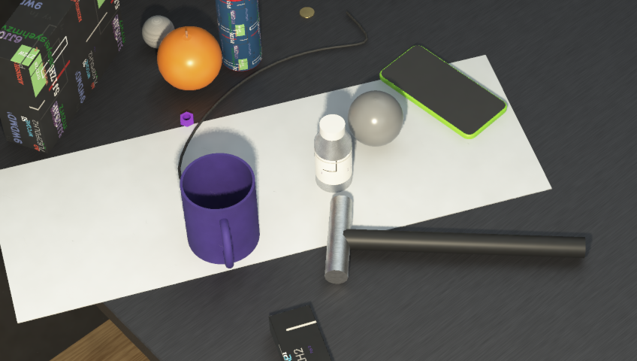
In camera coordinates, the bottle at 333,155 has a depth of 6.5 feet.
In camera coordinates, the ball at 375,118 has a depth of 6.7 feet.
In camera coordinates, the coin at 306,12 has a depth of 7.3 feet.
